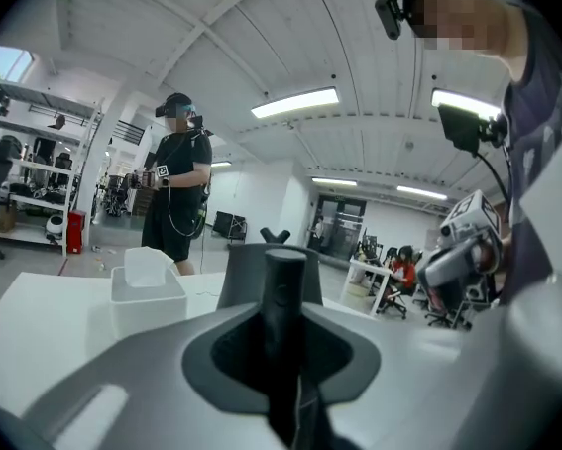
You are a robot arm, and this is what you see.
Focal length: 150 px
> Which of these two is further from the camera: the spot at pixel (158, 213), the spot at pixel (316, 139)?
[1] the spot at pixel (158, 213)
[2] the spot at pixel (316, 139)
2
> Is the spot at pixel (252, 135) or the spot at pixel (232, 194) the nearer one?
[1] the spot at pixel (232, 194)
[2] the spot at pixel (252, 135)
2
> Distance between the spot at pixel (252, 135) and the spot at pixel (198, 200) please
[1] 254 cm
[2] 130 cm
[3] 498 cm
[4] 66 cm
1
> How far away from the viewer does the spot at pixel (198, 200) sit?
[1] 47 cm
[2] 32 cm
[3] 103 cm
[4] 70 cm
3
